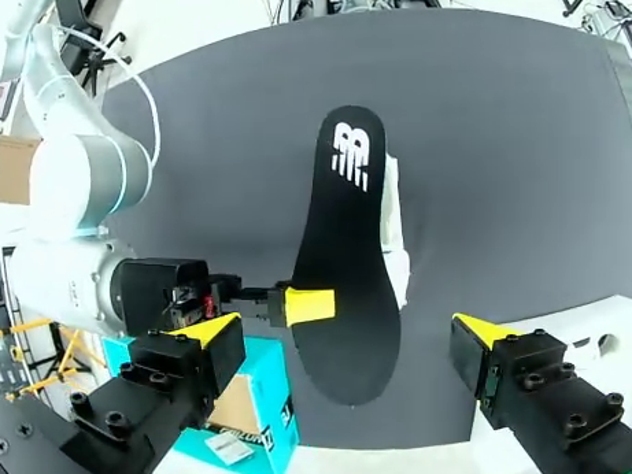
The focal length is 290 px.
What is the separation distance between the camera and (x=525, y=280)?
17.35 inches

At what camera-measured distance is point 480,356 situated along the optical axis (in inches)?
2.79

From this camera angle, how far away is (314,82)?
511 mm

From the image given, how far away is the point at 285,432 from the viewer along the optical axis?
501mm

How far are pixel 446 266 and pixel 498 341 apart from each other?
0.45 meters

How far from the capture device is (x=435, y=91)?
460 millimetres

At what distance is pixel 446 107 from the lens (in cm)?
45.8

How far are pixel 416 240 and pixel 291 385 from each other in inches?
15.60

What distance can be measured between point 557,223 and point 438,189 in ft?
0.87

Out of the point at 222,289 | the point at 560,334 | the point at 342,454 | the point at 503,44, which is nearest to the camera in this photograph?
the point at 222,289

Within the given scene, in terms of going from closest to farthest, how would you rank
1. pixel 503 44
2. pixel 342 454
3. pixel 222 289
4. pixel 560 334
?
pixel 222 289
pixel 560 334
pixel 503 44
pixel 342 454

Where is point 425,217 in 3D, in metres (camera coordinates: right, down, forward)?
(0.191, -0.033, 0.481)

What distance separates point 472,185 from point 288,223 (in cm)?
34.5

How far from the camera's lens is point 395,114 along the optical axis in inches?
18.93

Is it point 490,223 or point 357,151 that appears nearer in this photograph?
point 357,151

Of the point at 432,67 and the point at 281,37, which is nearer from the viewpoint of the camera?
the point at 432,67

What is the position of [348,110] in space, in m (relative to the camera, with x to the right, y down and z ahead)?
(0.027, -0.110, 0.234)

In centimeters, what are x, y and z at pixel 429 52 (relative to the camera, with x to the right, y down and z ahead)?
(21.8, -36.3, 45.5)

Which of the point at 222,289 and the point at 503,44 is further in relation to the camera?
the point at 503,44

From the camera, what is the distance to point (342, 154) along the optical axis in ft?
0.75

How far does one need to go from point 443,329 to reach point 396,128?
0.38 meters

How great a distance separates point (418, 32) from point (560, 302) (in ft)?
2.08

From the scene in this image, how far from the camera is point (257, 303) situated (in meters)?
0.21
